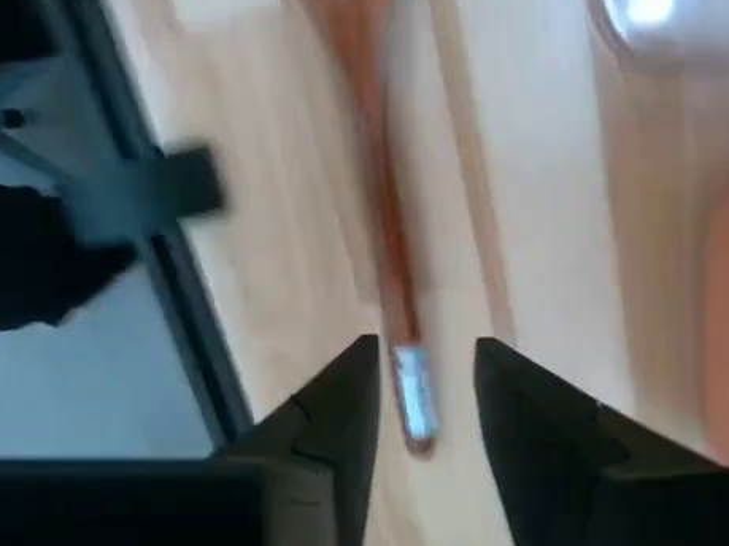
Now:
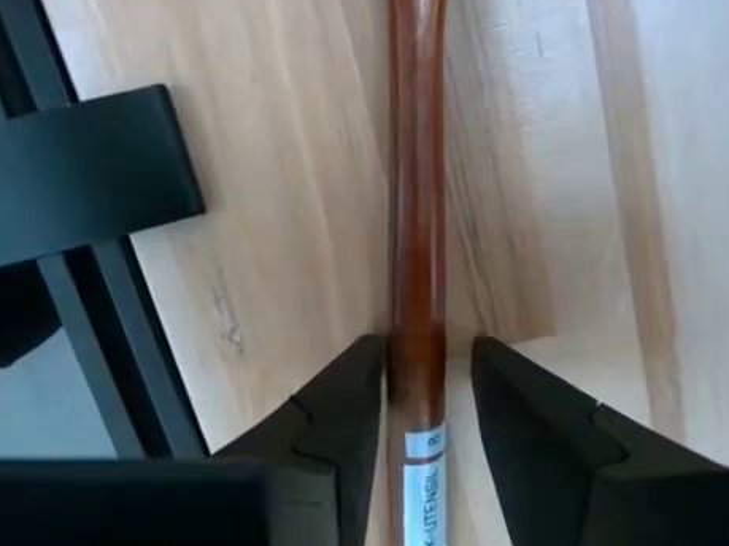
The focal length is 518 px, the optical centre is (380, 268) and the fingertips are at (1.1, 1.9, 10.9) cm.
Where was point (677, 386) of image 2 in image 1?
[511, 328]
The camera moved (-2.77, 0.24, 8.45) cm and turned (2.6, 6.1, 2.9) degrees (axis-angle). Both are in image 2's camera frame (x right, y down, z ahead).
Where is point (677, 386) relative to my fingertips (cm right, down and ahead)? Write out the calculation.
Same point in image 1: (511, 328)
Lens distortion: small
Without the rotation = (511, 328) rotated by (-2.6, -6.1, -2.9) degrees = (458, 345)
Shift in x = 458 - 677 = -219 px
Pixels from centre = 458 - 380 = 78 px
Depth = (focal length * move right - pixels from centre * move ahead) / shift = (518 * (-2.77) - 78 * 8.45) / (-219) = (-1434.86 - 659.1) / (-219) = -2093.96 / (-219) = 9.6 cm
Right of the camera = (x - centre x) * depth / focal length = (677 - 380) * 9.6 / 518 = 5.5 cm
Down from the camera = (y - centre y) * depth / focal length = (386 - 268) * 9.6 / 518 = 2.2 cm
Offset = (right, down, depth) - fingertips = (5.5, 2.2, 9.6) - (1.1, 1.9, 10.9) = (4.4, 0.3, -1.3) cm
Between the fingers? maybe
